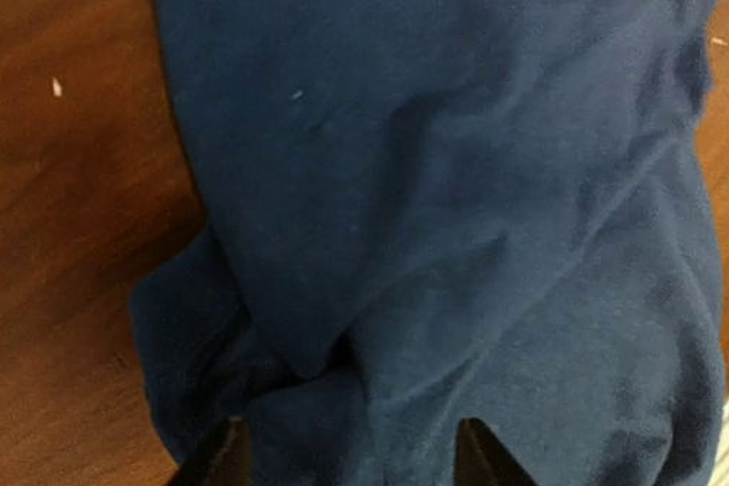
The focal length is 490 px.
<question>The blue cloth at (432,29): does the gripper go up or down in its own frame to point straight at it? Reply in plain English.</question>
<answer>To aim directly at the blue cloth at (432,29), the end effector must shift, in its own frame, up.</answer>
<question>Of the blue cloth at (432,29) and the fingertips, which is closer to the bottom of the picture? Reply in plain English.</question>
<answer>The fingertips are nearer the bottom of the picture than the blue cloth at (432,29).</answer>
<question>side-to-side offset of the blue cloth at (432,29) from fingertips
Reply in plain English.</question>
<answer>To be in line with the blue cloth at (432,29), the fingertips should slide 1.0 in right.</answer>
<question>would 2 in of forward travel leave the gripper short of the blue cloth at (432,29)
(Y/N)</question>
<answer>Y</answer>
